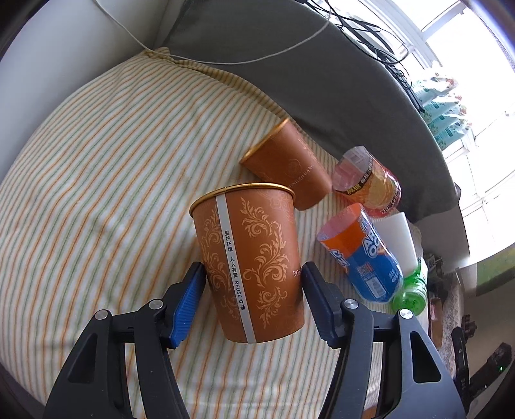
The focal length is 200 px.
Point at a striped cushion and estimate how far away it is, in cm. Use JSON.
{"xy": [97, 195], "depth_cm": 12.5}
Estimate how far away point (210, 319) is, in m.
0.134
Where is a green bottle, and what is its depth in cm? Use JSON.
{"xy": [412, 297], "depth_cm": 22.0}
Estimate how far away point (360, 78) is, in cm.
24.3
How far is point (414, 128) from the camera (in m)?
0.278
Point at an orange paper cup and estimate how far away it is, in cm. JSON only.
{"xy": [245, 230], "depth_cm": 9.5}
